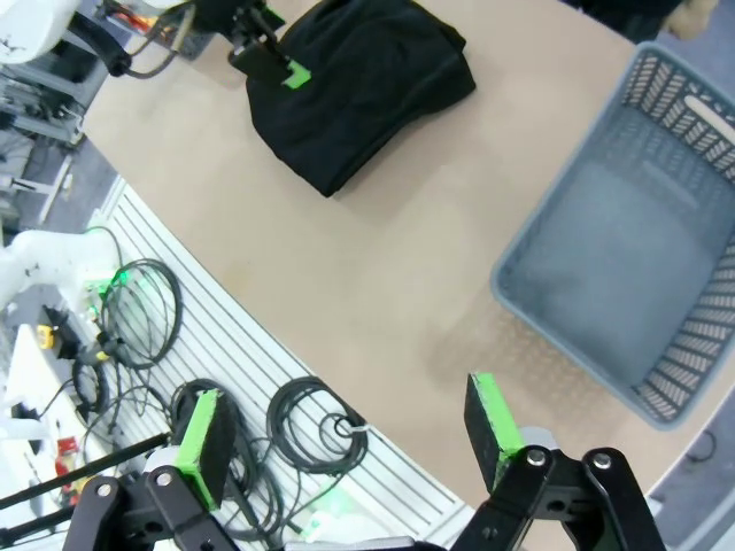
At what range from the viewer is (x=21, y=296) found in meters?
2.254

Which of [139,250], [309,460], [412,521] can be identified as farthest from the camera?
[139,250]

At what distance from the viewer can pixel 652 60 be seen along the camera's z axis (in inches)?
11.74

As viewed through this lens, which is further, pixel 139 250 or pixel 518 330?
pixel 139 250

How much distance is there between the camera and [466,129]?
46.5cm

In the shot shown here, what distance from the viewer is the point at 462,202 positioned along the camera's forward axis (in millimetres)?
466

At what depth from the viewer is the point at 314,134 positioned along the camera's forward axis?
1.513 ft

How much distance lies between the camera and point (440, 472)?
0.466m

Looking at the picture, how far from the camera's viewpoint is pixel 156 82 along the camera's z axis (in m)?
0.644

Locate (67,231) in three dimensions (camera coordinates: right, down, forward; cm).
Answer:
(-179.2, -32.6, 203.6)

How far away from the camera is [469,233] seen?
46.4 cm

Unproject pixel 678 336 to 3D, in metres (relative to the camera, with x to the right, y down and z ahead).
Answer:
(0.344, 0.057, 0.369)

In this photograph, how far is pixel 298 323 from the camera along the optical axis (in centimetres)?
53.1

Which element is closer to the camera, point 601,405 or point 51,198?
point 601,405

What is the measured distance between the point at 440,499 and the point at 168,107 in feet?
2.638

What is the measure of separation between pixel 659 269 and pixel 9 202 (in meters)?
3.541

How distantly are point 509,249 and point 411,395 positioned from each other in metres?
0.230

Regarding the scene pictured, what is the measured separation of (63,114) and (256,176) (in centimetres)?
225.9

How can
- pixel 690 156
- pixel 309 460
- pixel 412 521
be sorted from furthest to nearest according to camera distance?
pixel 309 460
pixel 412 521
pixel 690 156

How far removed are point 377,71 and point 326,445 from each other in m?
0.567

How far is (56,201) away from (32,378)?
1777mm

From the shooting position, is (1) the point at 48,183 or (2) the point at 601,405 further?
(1) the point at 48,183

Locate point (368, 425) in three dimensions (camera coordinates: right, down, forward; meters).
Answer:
(0.002, 0.217, 0.628)
